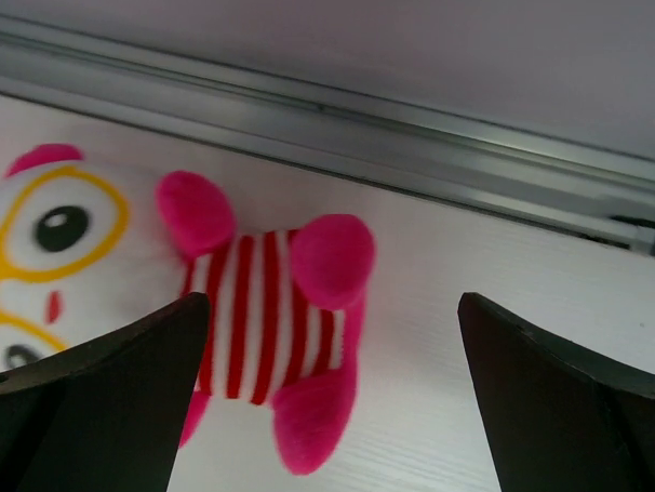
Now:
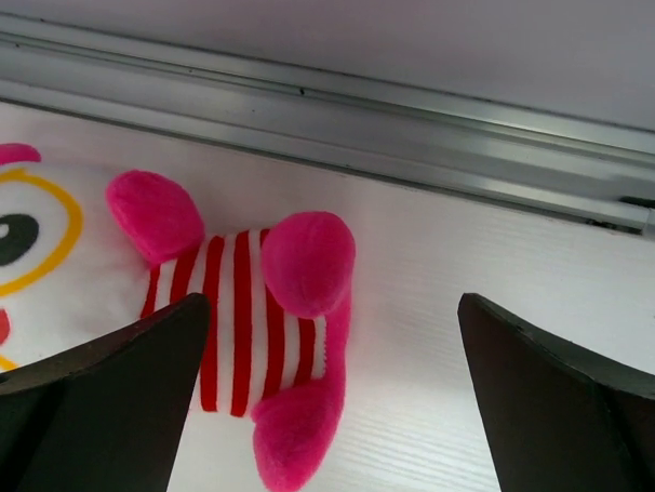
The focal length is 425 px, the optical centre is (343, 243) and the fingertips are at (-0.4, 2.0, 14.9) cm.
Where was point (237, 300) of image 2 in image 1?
[266, 293]
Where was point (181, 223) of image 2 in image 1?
[217, 221]
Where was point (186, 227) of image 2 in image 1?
[221, 225]
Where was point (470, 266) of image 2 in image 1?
[473, 271]
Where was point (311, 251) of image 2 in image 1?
[339, 248]
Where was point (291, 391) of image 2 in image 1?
[309, 380]
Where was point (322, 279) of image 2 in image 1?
[347, 275]
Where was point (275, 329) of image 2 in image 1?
[299, 320]
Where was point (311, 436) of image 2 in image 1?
[329, 420]
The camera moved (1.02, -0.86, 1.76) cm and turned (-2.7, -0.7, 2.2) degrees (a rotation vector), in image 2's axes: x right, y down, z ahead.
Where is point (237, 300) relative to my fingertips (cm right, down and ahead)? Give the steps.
In image 1: (266, 293)
Lens distortion: small
Without the rotation = (266, 293) rotated by (2.7, 0.7, -2.2) degrees = (273, 276)
Shift in x = 273 − 237 = 36 px
Pixels from centre = 273 − 343 = -70 px
Depth = (focal length × move right − pixels from centre × move ahead) / shift = (425 × 1.02 − (-70) × 1.76) / 36 = (433.5 − (-123.2)) / 36 = 556.7 / 36 = 15.5 cm
Right of the camera = (x − centre x) × depth / focal length = (237 − 343) × 15.5 / 425 = -3.9 cm
Down from the camera = (y − centre y) × depth / focal length = (300 − 243) × 15.5 / 425 = 2.1 cm
From the fingertips = (right, down, depth) − fingertips = (-3.9, 2.1, 15.5) − (-0.4, 2.0, 14.9) = (-3.5, 0.1, 0.6) cm
Is that point where the fingertips would close? maybe
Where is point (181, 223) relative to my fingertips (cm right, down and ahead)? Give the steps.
In image 1: (217, 221)
Lens distortion: small
Without the rotation = (217, 221) rotated by (2.7, 0.7, -2.2) degrees = (221, 206)
Shift in x = 221 − 181 = 40 px
Pixels from centre = 221 − 343 = -122 px
Depth = (focal length × move right − pixels from centre × move ahead) / shift = (425 × 1.02 − (-122) × 1.76) / 40 = (433.5 − (-214.72)) / 40 = 648.22 / 40 = 16.2 cm
Right of the camera = (x − centre x) × depth / focal length = (181 − 343) × 16.2 / 425 = -6.2 cm
Down from the camera = (y − centre y) × depth / focal length = (223 − 243) × 16.2 / 425 = -0.8 cm
From the fingertips = (right, down, depth) − fingertips = (-6.2, -0.8, 16.2) − (-0.4, 2.0, 14.9) = (-5.8, -2.8, 1.3) cm
Is that point where the fingertips would close? no
